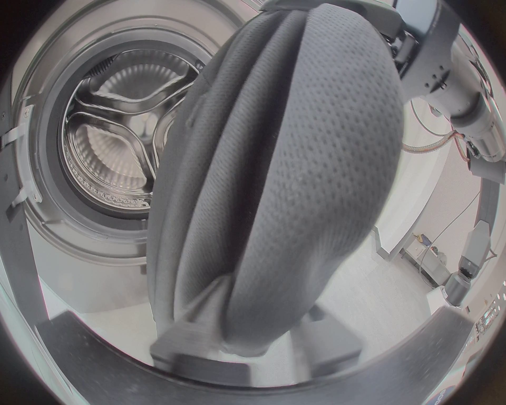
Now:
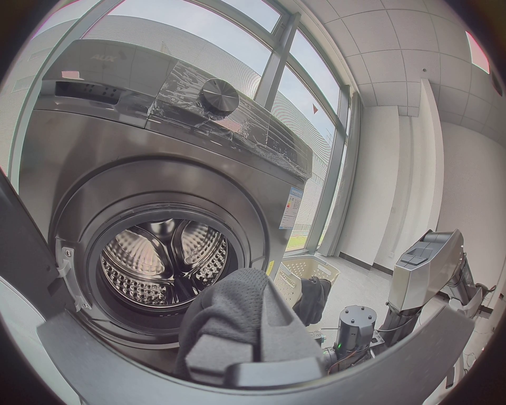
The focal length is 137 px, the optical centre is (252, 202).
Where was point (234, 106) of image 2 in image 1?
out of view
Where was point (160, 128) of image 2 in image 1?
out of view
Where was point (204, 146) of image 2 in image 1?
out of view
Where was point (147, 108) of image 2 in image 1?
out of view
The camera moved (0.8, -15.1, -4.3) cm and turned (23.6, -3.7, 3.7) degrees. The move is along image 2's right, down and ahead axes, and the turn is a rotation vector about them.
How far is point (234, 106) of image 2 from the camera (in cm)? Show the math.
Same point in image 1: out of view, so can't triangulate
Depth by eye ~ 18.1 cm
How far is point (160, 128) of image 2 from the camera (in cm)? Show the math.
Same point in image 1: out of view, so can't triangulate
Depth by eye ~ 14.1 cm
